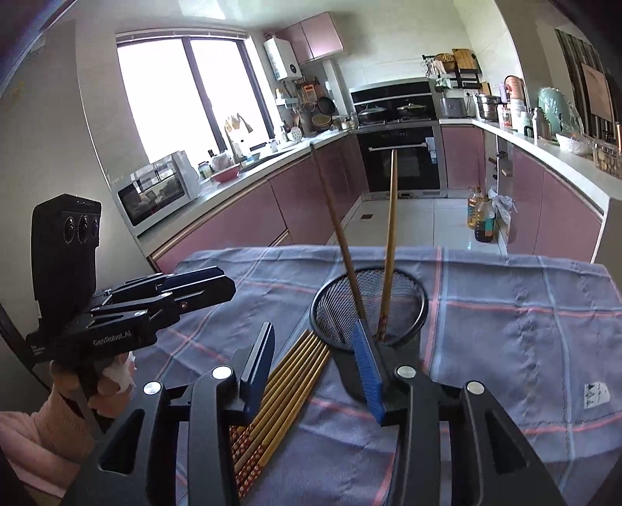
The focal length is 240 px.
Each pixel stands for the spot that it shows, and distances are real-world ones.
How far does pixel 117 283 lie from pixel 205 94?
1743mm

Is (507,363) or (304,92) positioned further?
(304,92)

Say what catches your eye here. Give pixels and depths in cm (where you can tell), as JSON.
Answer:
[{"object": "bright window", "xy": [187, 101]}, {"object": "microwave", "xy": [159, 191], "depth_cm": 81.8}]

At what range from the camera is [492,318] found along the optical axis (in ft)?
0.686

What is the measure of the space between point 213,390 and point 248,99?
254.7 cm

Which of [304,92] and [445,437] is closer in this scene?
[445,437]

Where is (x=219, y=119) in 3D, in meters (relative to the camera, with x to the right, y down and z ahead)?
(-0.769, -1.254, 1.597)

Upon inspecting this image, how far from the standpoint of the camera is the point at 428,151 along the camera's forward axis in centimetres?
184.1

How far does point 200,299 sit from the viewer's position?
147 mm

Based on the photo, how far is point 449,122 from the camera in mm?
1556

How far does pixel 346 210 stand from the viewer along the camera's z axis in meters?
2.122

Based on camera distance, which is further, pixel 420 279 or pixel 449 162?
pixel 449 162

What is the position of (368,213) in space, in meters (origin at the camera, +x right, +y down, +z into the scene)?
(0.551, -0.544, 2.222)

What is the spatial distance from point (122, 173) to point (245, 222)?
813 mm

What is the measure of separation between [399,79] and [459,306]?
2706mm

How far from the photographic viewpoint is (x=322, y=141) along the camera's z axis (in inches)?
65.10

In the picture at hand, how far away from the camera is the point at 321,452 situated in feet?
0.541

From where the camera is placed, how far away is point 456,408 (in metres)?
0.059
